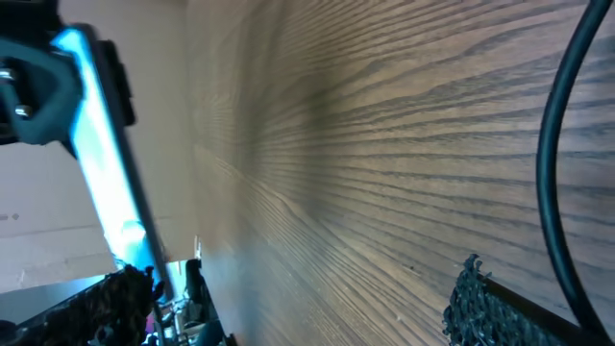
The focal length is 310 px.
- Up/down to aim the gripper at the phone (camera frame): up
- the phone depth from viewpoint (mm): 162
